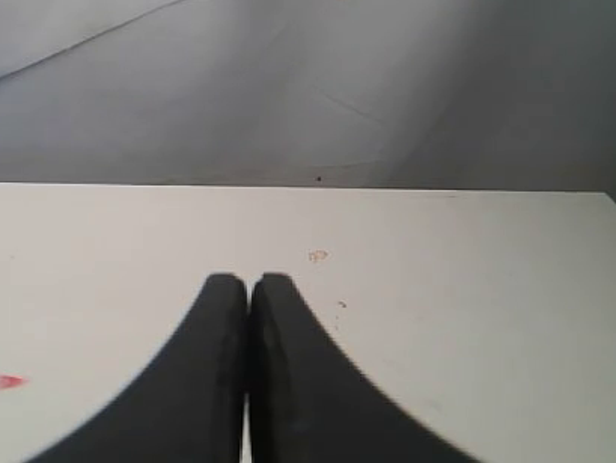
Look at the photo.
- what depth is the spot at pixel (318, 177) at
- About 1010 millimeters.
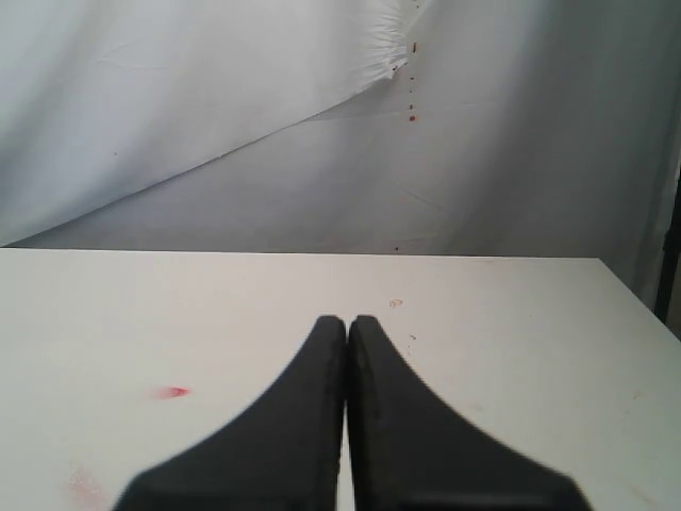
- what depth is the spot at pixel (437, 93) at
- About 911 millimeters.
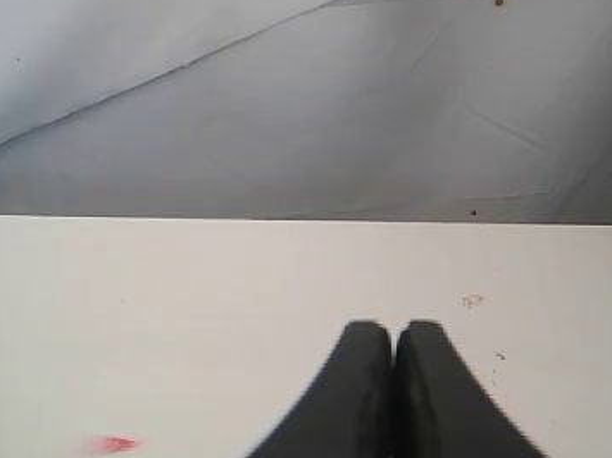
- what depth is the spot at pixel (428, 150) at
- About 970 millimeters.
